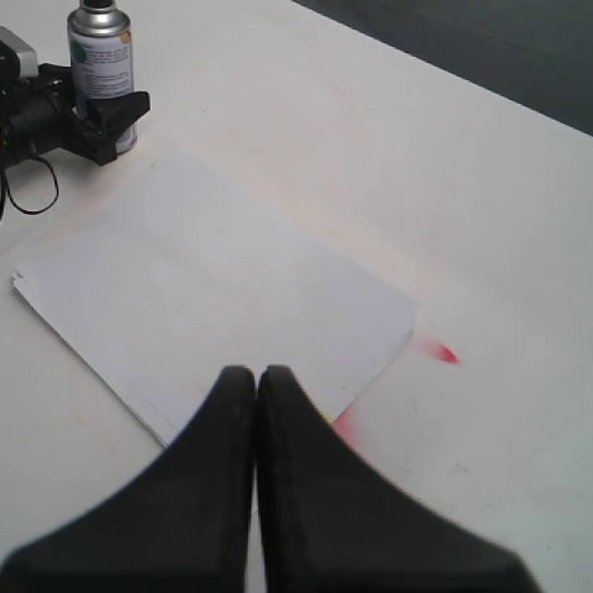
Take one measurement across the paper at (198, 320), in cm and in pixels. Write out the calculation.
Real size ≈ 22.6 cm
Endpoints: (121, 398), (293, 226)
Apparent size = √((293 - 121)² + (398 - 226)²) = 243 px
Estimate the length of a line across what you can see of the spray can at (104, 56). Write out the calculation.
Real size ≈ 5.6 cm
Endpoints: (70, 60), (132, 54)
Apparent size = √((132 - 70)² + (60 - 54)²) = 62 px
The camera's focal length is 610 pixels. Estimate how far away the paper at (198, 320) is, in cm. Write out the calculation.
Distance from the camera = focal length · real size / apparent size = 610 · 22.6 / 243 = 56.7 cm
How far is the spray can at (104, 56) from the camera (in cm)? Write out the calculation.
Distance from the camera = focal length · real size / apparent size = 610 · 5.6 / 62 = 55.1 cm
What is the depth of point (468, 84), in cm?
68.1
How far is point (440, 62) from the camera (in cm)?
100.1
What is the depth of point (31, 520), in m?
0.462
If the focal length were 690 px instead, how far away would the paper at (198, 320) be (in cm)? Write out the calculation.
Distance from the camera = focal length · real size / apparent size = 690 · 22.6 / 243 = 64.2 cm
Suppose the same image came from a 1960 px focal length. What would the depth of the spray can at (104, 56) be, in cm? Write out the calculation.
Distance from the camera = focal length · real size / apparent size = 1960 · 5.6 / 62 = 177.0 cm
